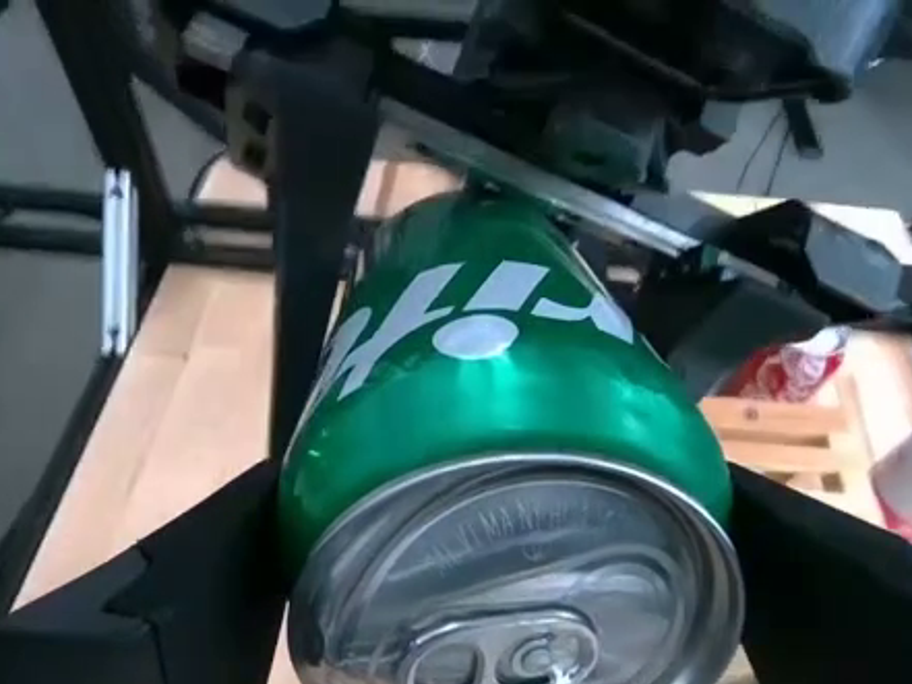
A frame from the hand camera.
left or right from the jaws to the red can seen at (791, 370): right
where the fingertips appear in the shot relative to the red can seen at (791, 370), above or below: below
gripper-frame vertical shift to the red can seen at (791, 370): 11.1 centimeters down
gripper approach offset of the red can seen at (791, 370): 35.0 centimeters
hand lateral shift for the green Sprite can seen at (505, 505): 0.4 centimeters left
